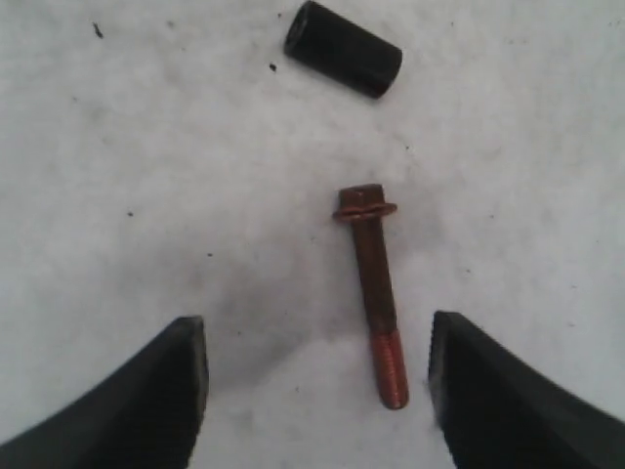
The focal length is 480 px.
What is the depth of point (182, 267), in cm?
14.0
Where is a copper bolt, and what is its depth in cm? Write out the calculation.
Position in the image: (363, 205)
Edge pixels: (364, 185), (376, 378)
Apparent size = sqrt((376 - 364)^2 + (378 - 185)^2) = 193 px
Real size ≈ 6.5 cm
Depth = focal length * real size / apparent size = 480 * 6.5 / 193 = 16.2 cm
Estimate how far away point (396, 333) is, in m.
0.16
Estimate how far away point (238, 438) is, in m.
0.14
